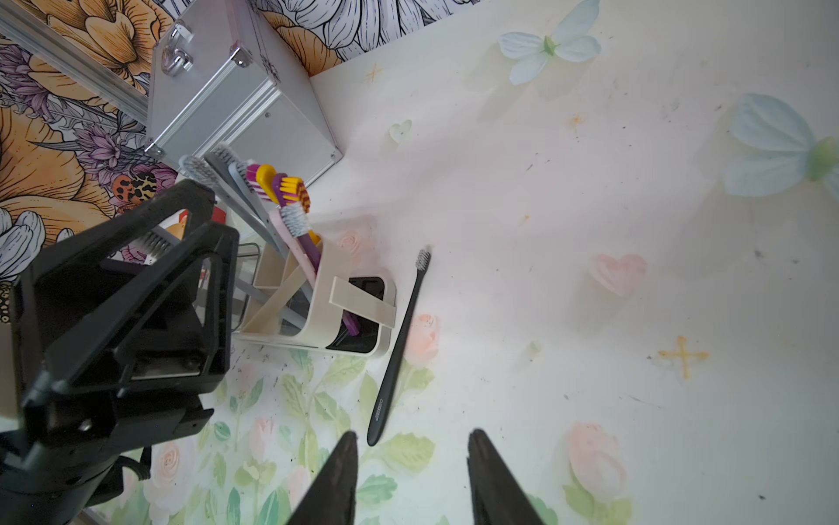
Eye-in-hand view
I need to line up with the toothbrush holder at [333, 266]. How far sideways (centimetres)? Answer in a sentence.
To be in line with the toothbrush holder at [333, 266], the fingertips should slide 6.4 cm left.

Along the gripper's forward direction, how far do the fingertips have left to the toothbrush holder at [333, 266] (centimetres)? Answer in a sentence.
Depth-wise, along the approach, the toothbrush holder at [333, 266] lies in front of the fingers by 14.9 cm.

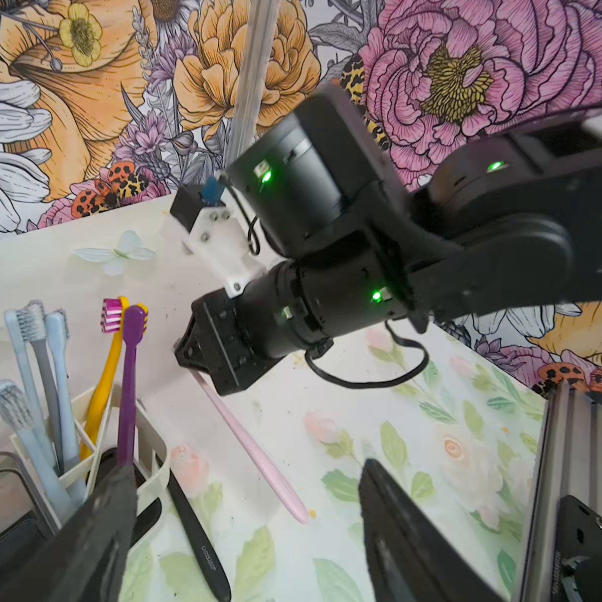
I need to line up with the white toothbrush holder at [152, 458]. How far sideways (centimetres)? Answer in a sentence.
To be in line with the white toothbrush holder at [152, 458], the fingertips should slide 7.5 cm left.

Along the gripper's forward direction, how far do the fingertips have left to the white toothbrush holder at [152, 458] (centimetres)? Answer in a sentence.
Depth-wise, along the approach, the white toothbrush holder at [152, 458] lies in front of the fingers by 11.4 cm.

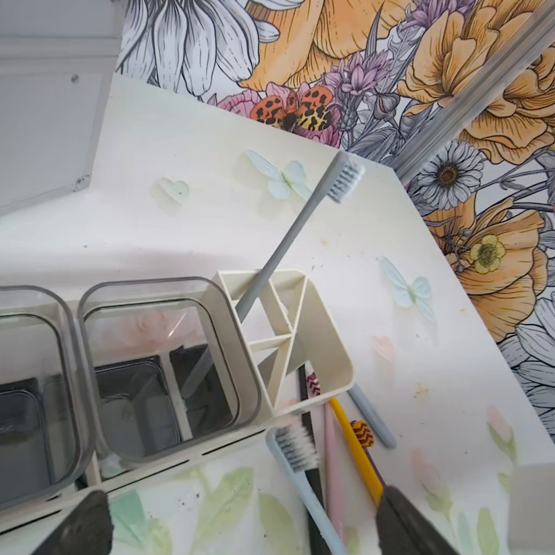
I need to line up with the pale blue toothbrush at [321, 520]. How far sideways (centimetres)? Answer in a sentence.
To be in line with the pale blue toothbrush at [321, 520], the fingertips should slide 3.4 cm right.

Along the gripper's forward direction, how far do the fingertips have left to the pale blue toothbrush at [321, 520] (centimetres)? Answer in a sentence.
Depth-wise, along the approach, the pale blue toothbrush at [321, 520] lies in front of the fingers by 4.3 cm.

